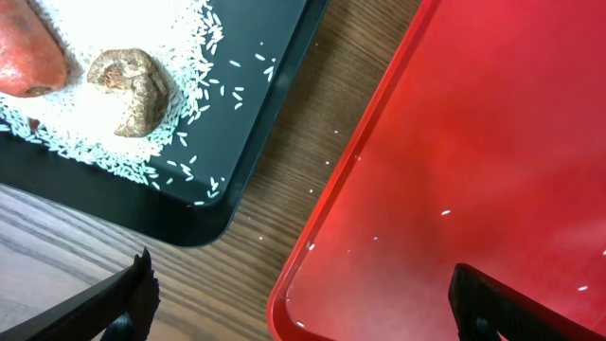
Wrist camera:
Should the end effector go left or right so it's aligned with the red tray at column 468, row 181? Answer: right
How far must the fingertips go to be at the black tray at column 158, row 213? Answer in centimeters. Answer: 13.0
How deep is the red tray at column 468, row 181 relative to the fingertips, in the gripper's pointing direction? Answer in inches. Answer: 5.0
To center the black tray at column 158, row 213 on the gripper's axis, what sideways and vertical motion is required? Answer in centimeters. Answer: left by 8.9 and down by 3.5
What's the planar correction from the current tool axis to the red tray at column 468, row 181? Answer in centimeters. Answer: right by 12.2 and down by 3.3
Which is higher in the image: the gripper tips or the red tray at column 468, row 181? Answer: the red tray at column 468, row 181
